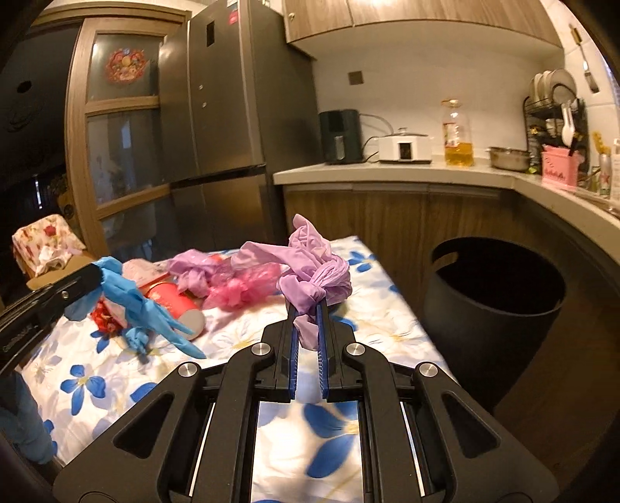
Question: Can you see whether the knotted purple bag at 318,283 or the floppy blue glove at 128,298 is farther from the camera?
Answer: The floppy blue glove

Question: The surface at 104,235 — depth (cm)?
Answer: 91.7 centimetres

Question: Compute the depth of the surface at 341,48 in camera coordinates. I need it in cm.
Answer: 100.8 centimetres

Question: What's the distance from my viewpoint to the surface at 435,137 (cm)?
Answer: 107.7 centimetres

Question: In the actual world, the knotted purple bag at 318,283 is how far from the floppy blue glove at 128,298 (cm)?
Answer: 15.0 centimetres

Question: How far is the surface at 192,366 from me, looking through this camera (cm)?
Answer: 6.4 centimetres

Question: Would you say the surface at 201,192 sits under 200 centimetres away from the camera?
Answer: Yes

